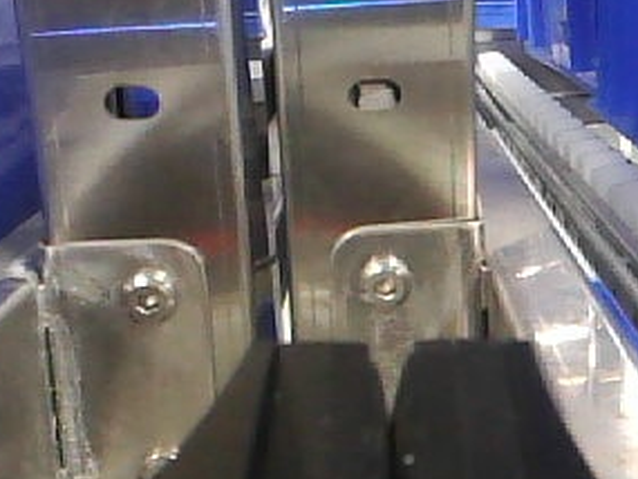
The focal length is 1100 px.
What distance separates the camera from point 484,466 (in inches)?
3.53

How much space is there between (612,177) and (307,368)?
0.451 m

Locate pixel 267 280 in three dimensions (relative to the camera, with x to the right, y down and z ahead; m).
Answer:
(-0.013, 0.010, 0.278)

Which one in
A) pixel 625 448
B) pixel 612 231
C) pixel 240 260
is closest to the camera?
pixel 625 448

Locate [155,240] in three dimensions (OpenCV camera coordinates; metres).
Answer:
(-0.039, 0.000, 0.271)

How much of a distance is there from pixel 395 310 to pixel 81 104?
0.092 metres

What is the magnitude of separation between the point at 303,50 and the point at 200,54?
24 mm

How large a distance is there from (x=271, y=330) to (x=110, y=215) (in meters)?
0.048

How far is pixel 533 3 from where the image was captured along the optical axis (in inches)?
32.35

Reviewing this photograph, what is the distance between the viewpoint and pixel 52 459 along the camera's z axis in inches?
11.08

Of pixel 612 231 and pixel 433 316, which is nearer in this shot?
pixel 433 316

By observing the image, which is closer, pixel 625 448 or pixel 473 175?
pixel 625 448

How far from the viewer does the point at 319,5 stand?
0.250 metres

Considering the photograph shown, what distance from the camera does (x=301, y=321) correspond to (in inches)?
10.90

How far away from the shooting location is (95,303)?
10.87 inches

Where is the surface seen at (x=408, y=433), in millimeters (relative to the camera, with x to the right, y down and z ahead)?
(8, 16, 95)

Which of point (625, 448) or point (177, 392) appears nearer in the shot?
point (625, 448)

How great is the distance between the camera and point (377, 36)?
10.03 inches

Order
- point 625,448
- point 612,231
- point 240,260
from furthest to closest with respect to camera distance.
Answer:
point 612,231 > point 240,260 > point 625,448

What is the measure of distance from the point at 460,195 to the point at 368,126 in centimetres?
3.1

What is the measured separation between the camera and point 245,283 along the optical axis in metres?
0.273

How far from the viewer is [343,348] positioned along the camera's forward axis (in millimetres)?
111

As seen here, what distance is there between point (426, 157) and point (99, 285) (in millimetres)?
85
